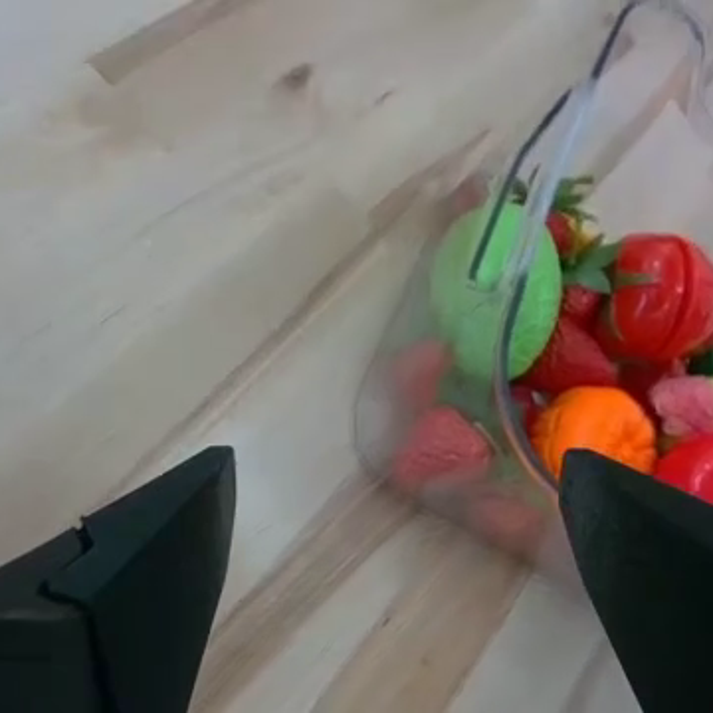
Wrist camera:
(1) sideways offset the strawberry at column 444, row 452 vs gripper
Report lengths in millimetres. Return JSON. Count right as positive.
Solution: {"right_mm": 26}
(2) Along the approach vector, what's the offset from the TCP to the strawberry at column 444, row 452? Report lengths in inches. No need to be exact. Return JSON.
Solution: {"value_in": 4}
